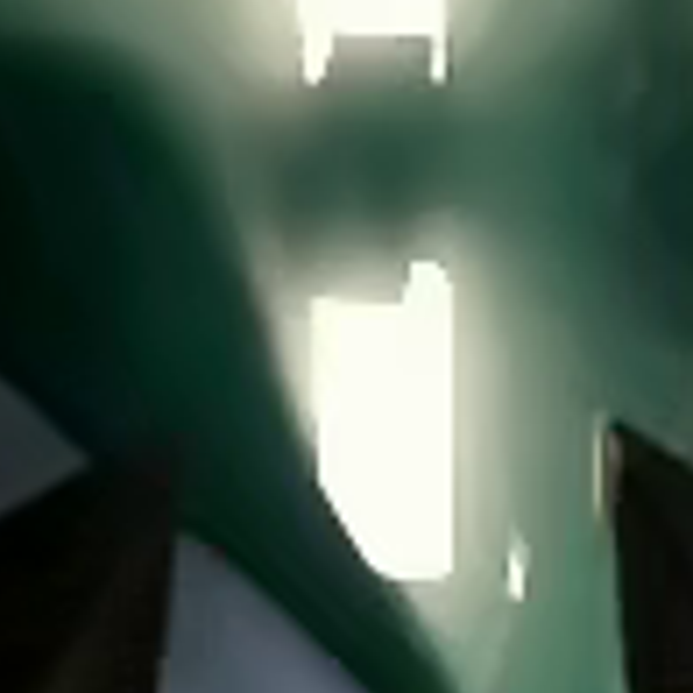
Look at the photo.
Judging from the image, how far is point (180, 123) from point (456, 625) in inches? Approx. 2.7 inches.
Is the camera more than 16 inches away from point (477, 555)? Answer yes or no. No.
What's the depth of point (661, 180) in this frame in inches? Approx. 7.3 inches.
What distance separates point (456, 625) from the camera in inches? Approx. 8.2 inches.
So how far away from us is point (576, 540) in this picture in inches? Approx. 8.0 inches.
